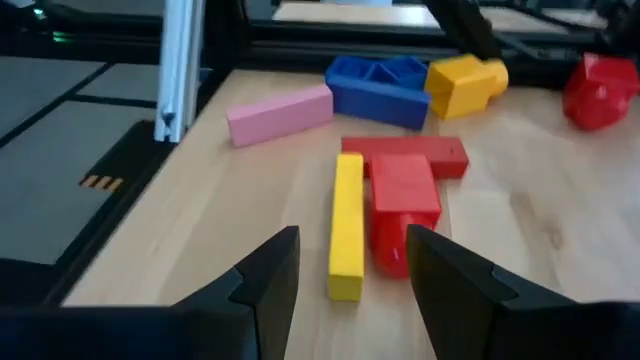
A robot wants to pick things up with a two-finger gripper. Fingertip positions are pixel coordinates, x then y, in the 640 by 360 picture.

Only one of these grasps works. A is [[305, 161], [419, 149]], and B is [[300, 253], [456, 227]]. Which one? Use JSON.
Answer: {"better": "B", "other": "misses"}

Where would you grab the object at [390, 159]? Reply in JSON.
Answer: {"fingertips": [[310, 224], [452, 231]]}

